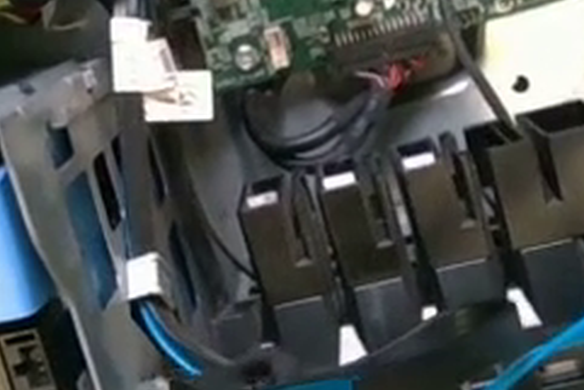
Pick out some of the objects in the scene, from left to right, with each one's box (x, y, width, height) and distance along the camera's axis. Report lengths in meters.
1. black plastic bracket: [237, 179, 102, 189], 0.238 m
2. bundled power cable: [240, 68, 165, 104], 0.293 m
3. black plastic bracket: [320, 167, 102, 184], 0.235 m
4. black plastic bracket: [397, 136, 109, 172], 0.231 m

